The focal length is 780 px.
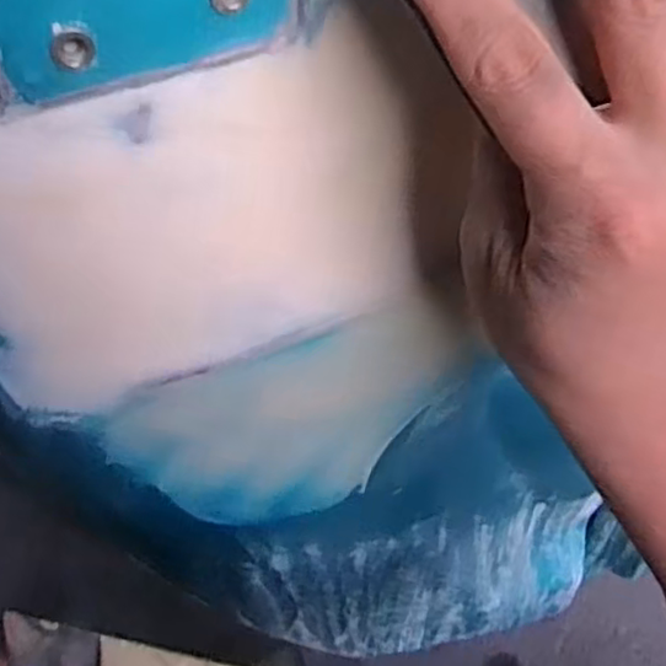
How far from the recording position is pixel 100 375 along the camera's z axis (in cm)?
31.3

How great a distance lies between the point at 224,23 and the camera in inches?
8.75

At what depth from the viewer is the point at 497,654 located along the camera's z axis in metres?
1.019

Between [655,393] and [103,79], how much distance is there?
0.616 ft

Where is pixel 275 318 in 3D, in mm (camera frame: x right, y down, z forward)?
(-23, -6, 305)

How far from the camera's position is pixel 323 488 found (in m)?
0.412

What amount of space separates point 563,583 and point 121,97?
1.997 feet

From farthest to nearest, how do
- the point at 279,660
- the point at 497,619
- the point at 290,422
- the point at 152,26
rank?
the point at 279,660 → the point at 497,619 → the point at 290,422 → the point at 152,26

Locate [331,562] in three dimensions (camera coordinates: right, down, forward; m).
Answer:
(-0.002, 0.145, 0.491)

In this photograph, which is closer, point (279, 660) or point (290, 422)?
point (290, 422)

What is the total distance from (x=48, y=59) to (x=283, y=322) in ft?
0.440

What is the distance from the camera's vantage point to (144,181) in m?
0.250

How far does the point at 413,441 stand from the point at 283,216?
16.4cm

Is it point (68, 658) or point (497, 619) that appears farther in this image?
point (497, 619)

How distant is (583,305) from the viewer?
0.691ft

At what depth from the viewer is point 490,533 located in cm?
56.6

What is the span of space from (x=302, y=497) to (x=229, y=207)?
0.197 meters

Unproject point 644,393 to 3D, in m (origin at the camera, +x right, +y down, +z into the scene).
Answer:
(0.093, 0.018, 0.239)

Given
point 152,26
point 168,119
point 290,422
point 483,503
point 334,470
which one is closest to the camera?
point 152,26

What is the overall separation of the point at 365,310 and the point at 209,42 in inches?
4.86

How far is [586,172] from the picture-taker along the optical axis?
19.2 cm

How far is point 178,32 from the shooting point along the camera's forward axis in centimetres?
21.9
